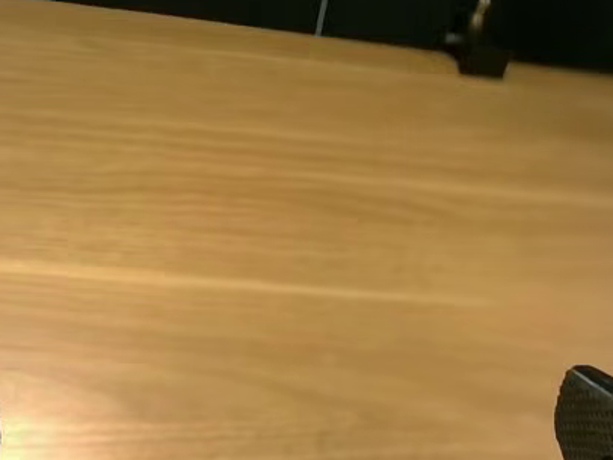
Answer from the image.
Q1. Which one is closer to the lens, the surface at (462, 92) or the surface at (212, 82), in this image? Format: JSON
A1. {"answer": "surface at (212, 82)"}

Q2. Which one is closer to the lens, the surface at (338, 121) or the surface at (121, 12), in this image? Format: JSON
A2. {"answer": "surface at (338, 121)"}

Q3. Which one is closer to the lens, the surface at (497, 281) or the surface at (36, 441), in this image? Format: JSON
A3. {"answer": "surface at (36, 441)"}

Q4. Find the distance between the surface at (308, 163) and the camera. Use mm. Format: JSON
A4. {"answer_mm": 414}

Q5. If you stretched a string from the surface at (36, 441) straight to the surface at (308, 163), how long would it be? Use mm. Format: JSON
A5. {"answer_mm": 249}

